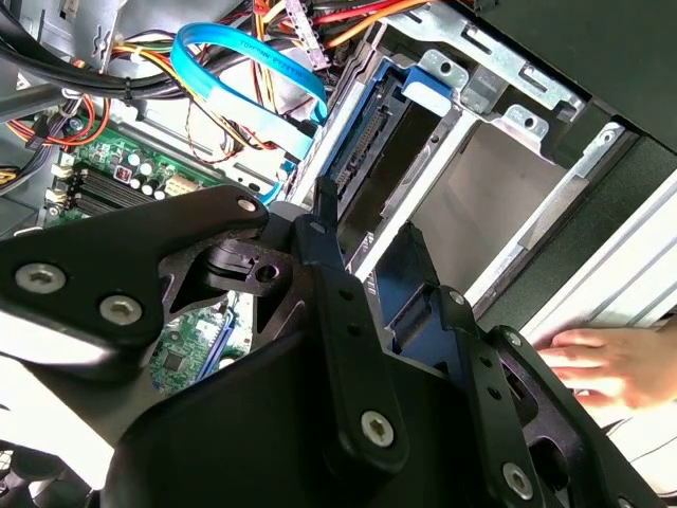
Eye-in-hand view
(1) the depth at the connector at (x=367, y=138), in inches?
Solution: approx. 6.1 inches
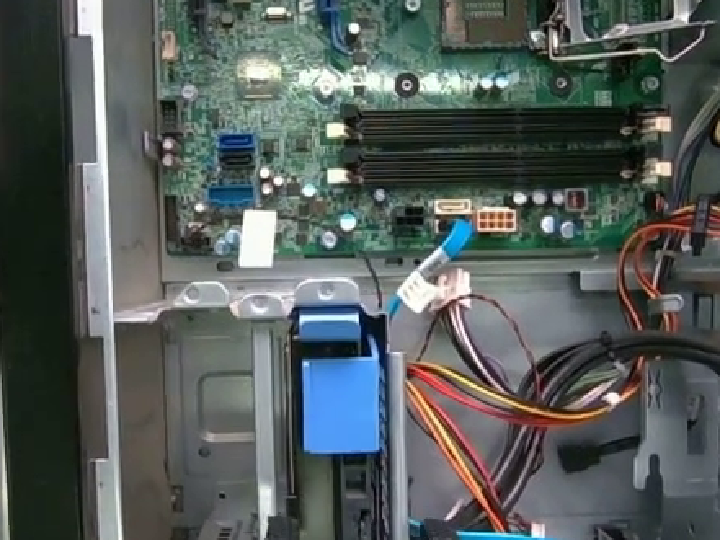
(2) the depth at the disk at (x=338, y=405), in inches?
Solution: approx. 6.9 inches
